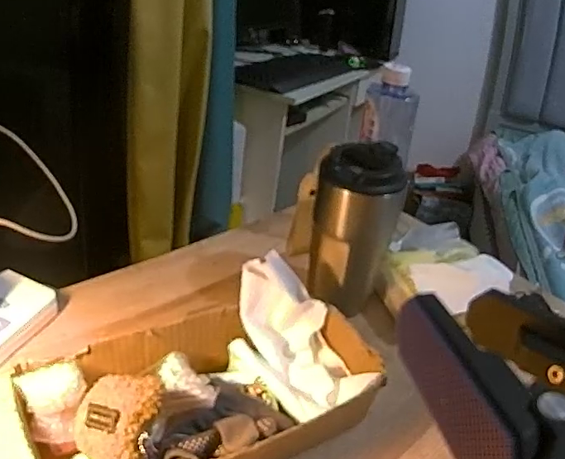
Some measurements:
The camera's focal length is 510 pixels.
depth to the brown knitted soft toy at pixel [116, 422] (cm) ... 29.8
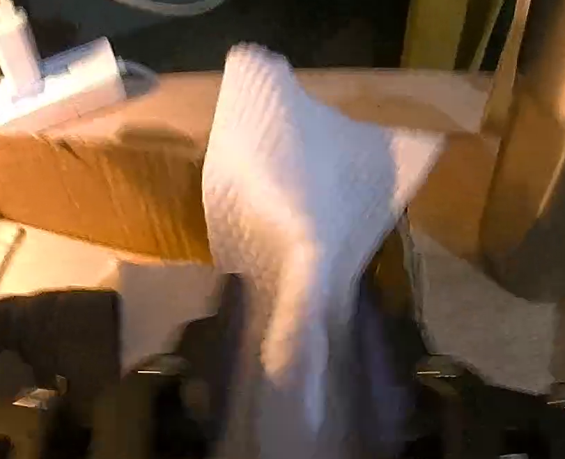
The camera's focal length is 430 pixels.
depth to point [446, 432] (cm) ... 6.4
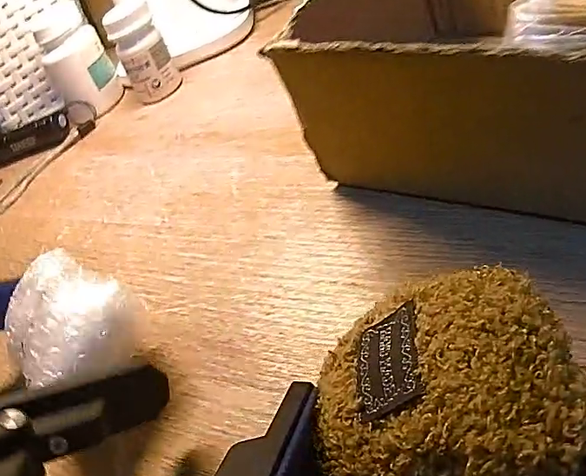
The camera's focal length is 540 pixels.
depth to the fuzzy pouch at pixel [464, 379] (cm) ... 8.7
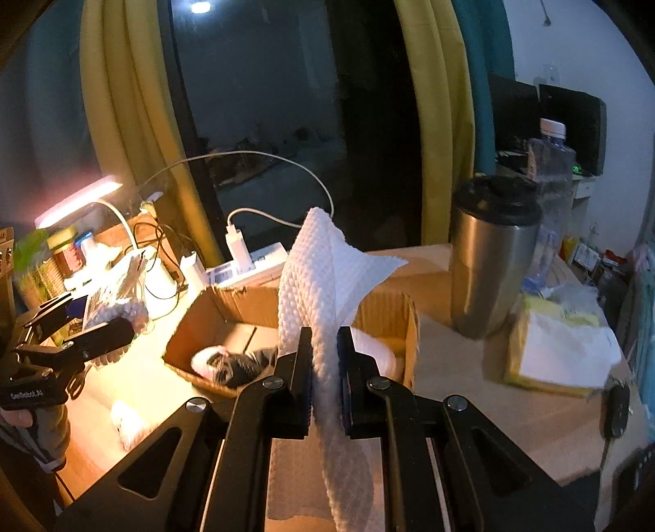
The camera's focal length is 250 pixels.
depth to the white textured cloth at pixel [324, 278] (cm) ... 12.3
